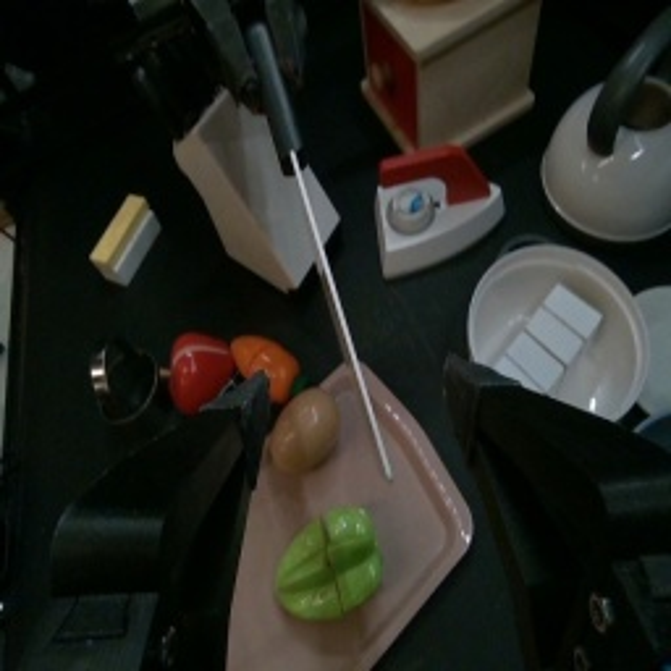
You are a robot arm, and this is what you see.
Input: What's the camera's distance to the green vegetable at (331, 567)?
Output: Somewhere near 262 millimetres.
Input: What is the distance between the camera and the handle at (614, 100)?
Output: Roughly 311 millimetres.
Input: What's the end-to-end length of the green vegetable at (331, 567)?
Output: Roughly 72 millimetres at its longest.
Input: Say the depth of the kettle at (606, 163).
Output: Approximately 328 millimetres.
